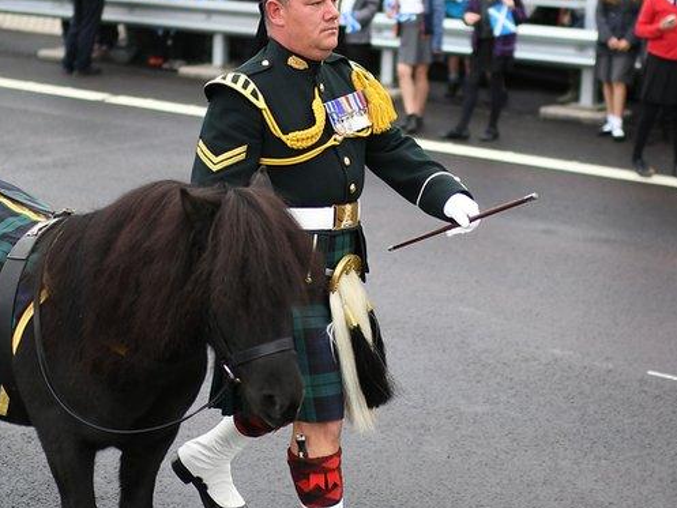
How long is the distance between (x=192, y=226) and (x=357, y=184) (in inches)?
43.2

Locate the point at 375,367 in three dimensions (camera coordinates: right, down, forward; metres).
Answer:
(0.12, 0.38, 4.79)

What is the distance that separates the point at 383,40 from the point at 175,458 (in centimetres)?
1086

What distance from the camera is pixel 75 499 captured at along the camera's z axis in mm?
4318

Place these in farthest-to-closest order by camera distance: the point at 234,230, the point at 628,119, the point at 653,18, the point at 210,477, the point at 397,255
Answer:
1. the point at 628,119
2. the point at 653,18
3. the point at 397,255
4. the point at 210,477
5. the point at 234,230

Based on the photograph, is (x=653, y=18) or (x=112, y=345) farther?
(x=653, y=18)

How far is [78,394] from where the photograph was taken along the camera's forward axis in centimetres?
423

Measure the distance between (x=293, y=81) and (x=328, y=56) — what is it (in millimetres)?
218

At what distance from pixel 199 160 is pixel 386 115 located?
0.77m

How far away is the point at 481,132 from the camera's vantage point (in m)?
13.8

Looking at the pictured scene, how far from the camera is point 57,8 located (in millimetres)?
18563

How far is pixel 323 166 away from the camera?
4.80 m

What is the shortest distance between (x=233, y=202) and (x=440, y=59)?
11.4 metres

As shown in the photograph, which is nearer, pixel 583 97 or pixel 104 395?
pixel 104 395

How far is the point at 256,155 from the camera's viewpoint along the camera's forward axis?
15.4 feet

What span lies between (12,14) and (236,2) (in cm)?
426

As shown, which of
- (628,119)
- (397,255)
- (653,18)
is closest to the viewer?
(397,255)

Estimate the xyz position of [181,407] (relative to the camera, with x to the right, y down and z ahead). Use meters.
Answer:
(-0.47, 0.47, 4.30)

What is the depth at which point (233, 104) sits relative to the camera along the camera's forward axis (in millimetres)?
4666

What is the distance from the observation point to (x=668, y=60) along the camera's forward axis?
12141mm

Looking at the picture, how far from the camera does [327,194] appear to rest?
189 inches

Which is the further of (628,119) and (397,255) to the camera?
(628,119)

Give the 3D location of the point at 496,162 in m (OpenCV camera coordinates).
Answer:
(1.37, -0.79, 12.40)
